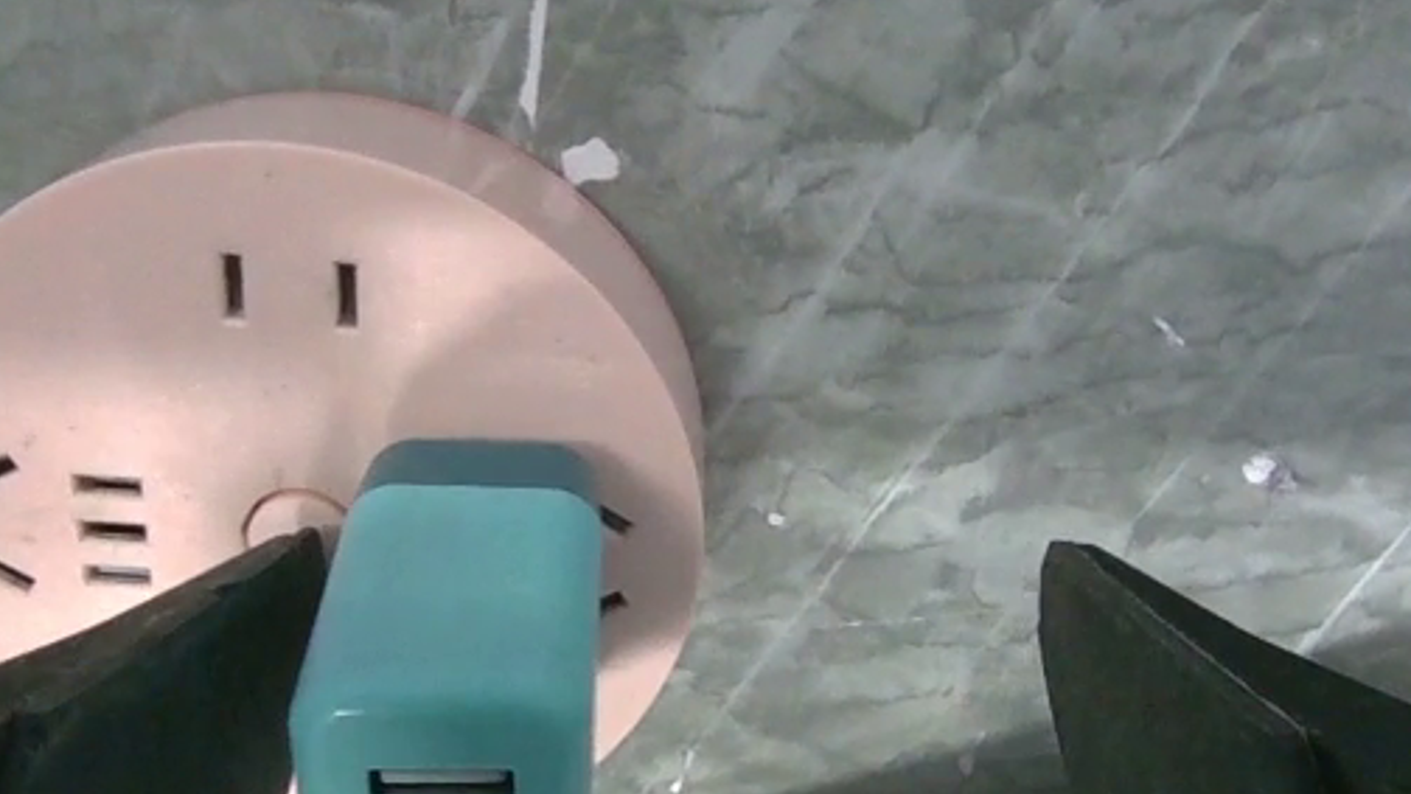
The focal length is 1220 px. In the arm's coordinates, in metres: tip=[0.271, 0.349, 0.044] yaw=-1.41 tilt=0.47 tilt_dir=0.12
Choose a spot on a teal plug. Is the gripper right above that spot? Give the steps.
Teal plug: at (444, 705)
Where the gripper would land: (688, 543)
Gap right in the image ≈ -0.022 m
Gap up in the image ≈ 0.007 m (as if seen from straight overhead; perspective puts the point's pixel below the landing spot)
Image right, in the arm's axes = (cos(yaw), sin(yaw)) = (cos(-1.41), sin(-1.41)) = (0.160, -0.987)
Image up, in the arm's axes = (-sin(yaw), cos(yaw)) = (0.987, 0.160)
Move = gap right × image right + gap up × image up = -0.022 × (0.160, -0.987) + 0.007 × (0.987, 0.160) = (0.003, 0.023) m
Goal = tip + move = (0.271, 0.349) + (0.003, 0.023) = (0.274, 0.372) m
Distance to move = √(0.003² + 0.023²) = 0.023 m
Lined up (within 0.02 m)? 0.023 ≥ 0.02, so no
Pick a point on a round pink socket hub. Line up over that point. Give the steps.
Round pink socket hub: at (312, 284)
Where the gripper would land: (688, 543)
Gap right in the image ≈ -0.042 m
Gap up in the image ≈ 0.035 m
Image right, in the arm's axes = (cos(yaw), sin(yaw)) = (cos(-1.41), sin(-1.41)) = (0.160, -0.987)
Image up, in the arm's axes = (-sin(yaw), cos(yaw)) = (0.987, 0.160)
Move = gap right × image right + gap up × image up = -0.042 × (0.160, -0.987) + 0.035 × (0.987, 0.160) = (0.028, 0.047) m
Goal = tip + move = (0.271, 0.349) + (0.028, 0.047) = (0.299, 0.396) m
Distance to move = √(0.028² + 0.047²) = 0.055 m
Lined up to begin with (within 0.02 m)? 0.055 ≥ 0.02, so no
